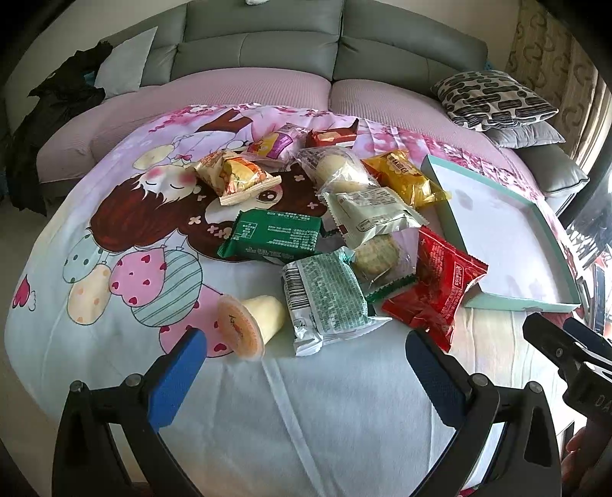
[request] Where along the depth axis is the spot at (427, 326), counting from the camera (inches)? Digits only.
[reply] 6.5
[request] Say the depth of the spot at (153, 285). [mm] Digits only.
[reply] 169
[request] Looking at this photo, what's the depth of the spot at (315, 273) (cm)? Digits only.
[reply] 16.6
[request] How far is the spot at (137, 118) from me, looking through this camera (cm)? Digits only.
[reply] 44.6
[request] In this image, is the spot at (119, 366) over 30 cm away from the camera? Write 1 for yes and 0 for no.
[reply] 0
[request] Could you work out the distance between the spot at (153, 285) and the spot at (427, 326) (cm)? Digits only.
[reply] 22.8
